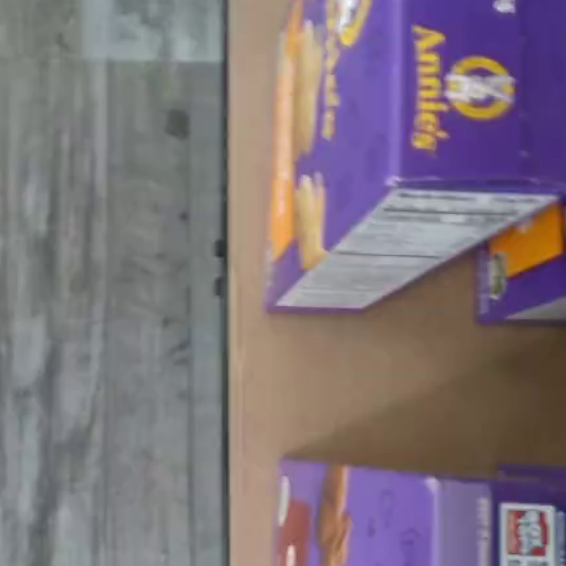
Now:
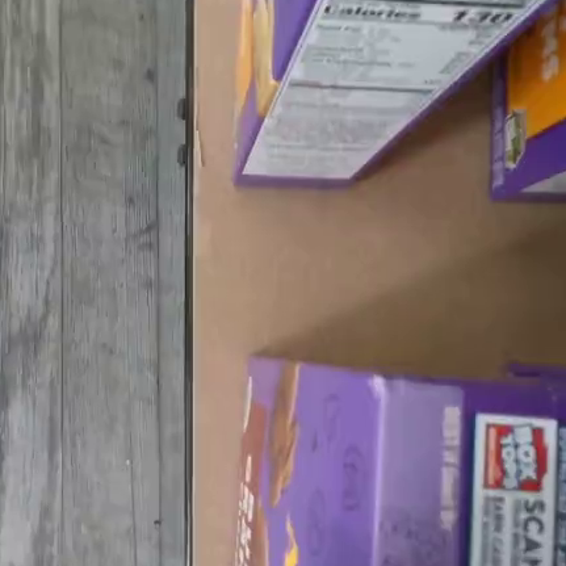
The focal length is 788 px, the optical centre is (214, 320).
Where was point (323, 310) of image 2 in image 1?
[342, 419]
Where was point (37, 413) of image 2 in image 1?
[83, 513]
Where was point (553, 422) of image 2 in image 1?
[552, 507]
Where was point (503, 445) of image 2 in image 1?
[518, 524]
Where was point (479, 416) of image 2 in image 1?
[502, 505]
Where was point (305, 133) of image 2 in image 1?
[335, 280]
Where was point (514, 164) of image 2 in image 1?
[497, 297]
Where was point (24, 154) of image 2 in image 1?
[75, 284]
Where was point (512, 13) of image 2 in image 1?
[507, 218]
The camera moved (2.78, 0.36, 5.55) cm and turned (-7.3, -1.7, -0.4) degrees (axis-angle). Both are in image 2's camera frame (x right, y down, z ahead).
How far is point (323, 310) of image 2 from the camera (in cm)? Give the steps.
Match in image 1: (342, 419)
Lens distortion: small
With the camera's turn undone = (342, 419) rotated by (7.3, 1.7, 0.4) degrees = (365, 319)
Disparity in x = 365 - 323 = 42 px
Pixels from centre = 365 - 214 = 151 px
Depth = (focal length * move right - pixels from centre * move ahead) / disparity = (788 * 2.78 - 151 * 5.55) / 42 = (2190.64 - 838.05) / 42 = 1352.59 / 42 = 32.2 cm
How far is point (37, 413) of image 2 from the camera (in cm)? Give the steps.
Match in image 1: (83, 513)
Lens distortion: small
With the camera's turn undone = (83, 513) rotated by (7.3, 1.7, 0.4) degrees = (109, 408)
Disparity in x = 109 - 37 = 72 px
Pixels from centre = 109 - 214 = -105 px
Depth = (focal length * move right - pixels from centre * move ahead) / disparity = (788 * 2.78 - (-105) * 5.55) / 72 = (2190.64 - (-582.75)) / 72 = 2773.39 / 72 = 38.5 cm
